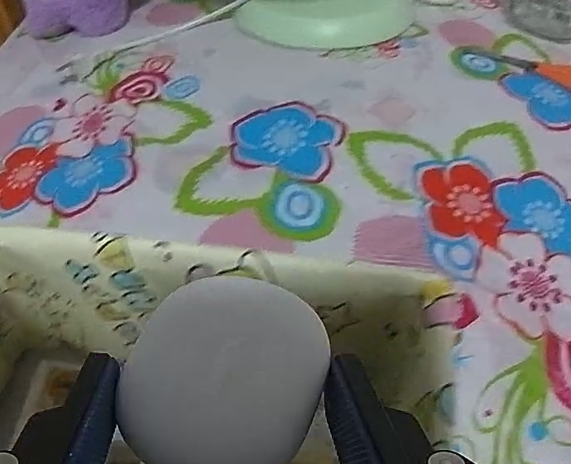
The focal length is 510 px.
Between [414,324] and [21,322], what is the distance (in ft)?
0.532

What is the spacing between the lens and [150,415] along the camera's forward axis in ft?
0.342

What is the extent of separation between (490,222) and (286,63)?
0.212 meters

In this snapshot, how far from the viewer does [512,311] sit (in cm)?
24.3

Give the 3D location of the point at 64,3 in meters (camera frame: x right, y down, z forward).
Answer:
(-0.211, -0.227, 0.429)

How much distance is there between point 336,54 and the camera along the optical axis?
1.331 ft

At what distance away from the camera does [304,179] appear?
1.010 ft

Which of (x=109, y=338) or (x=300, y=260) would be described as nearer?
(x=300, y=260)

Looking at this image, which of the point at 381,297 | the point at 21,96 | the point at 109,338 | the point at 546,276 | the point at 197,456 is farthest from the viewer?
the point at 21,96

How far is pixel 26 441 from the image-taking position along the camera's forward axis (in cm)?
7.9

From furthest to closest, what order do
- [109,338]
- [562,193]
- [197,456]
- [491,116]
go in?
[491,116]
[562,193]
[109,338]
[197,456]

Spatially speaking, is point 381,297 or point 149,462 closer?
point 149,462

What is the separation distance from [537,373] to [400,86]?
0.774 feet

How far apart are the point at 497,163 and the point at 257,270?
0.227m

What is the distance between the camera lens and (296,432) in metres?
0.104

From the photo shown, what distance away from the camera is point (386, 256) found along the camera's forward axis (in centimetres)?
26.9

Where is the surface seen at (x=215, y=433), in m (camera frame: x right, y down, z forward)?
(-0.014, 0.043, 0.102)

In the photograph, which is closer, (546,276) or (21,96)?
(546,276)

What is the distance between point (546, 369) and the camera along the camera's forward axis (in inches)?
8.69

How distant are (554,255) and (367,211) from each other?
0.114m

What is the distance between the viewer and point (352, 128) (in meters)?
0.340

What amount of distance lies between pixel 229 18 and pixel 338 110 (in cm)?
18.2

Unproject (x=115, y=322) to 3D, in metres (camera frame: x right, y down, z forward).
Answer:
(-0.062, 0.034, 0.179)
